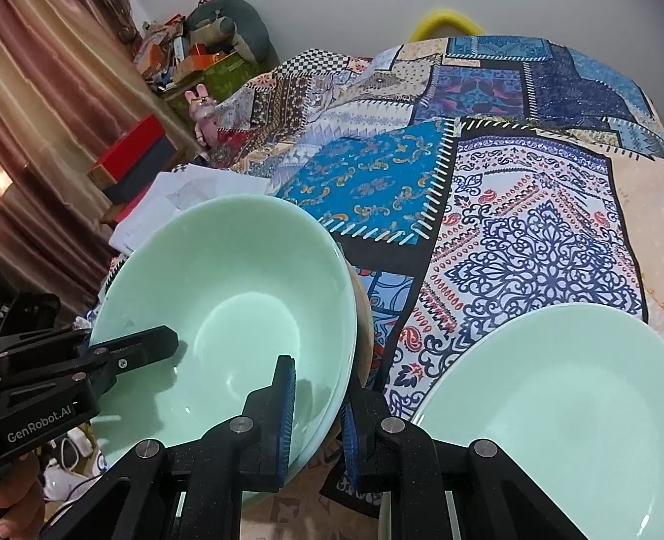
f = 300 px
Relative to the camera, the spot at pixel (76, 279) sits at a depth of forty-eight inches.
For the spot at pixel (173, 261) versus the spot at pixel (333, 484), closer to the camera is the spot at pixel (333, 484).
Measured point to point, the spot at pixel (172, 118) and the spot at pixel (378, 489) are seventy-one inches apart.
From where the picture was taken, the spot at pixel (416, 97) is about nineteen inches away.
